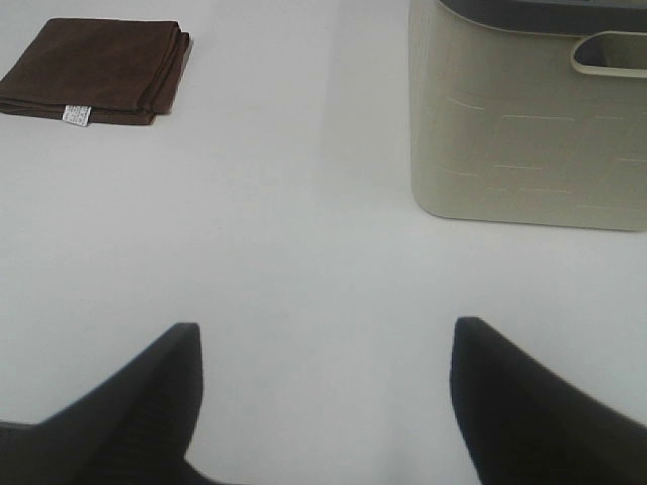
The spot at x=267, y=346 and the spot at x=476, y=403: which one is nearer to the camera? Tell me briefly.
The spot at x=476, y=403, I think.
The spot at x=345, y=406 and the spot at x=517, y=259: which one is nearer to the camera? Tell me briefly.
The spot at x=345, y=406, I think.
The spot at x=531, y=440 and the spot at x=549, y=24: which one is nearer to the camera? Tell me briefly.
The spot at x=531, y=440, I think.
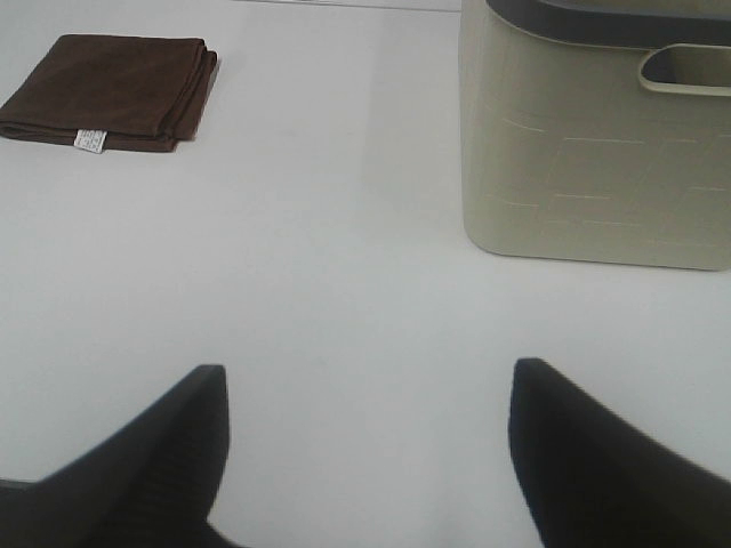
The spot at x=142, y=30 and the spot at x=448, y=442: which one is nearer to the camera? Tell me briefly.
The spot at x=448, y=442, I think.
The spot at x=177, y=69 and the spot at x=87, y=405: which one is nearer to the camera? Tell me briefly.
The spot at x=87, y=405, I think.
The spot at x=38, y=101 and the spot at x=657, y=236: which one is nearer to the camera? Tell me briefly.
The spot at x=657, y=236, I think.
